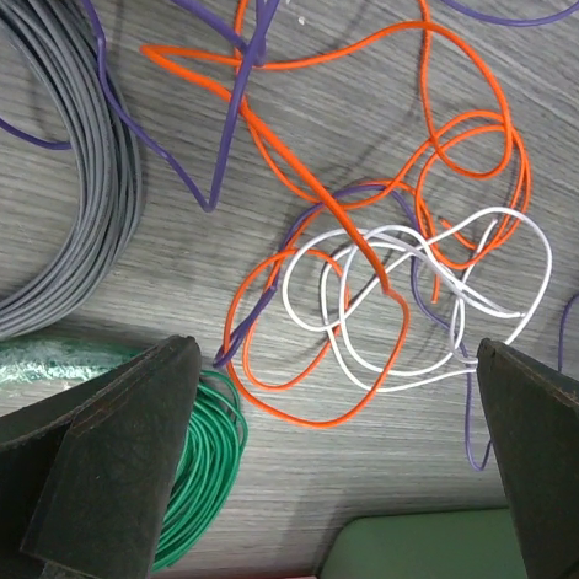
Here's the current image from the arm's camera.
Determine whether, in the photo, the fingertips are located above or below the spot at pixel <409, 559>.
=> above
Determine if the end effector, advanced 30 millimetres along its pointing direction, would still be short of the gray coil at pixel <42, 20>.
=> yes
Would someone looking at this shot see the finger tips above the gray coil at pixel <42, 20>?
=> no
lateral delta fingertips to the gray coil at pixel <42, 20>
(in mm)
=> left by 72 millimetres
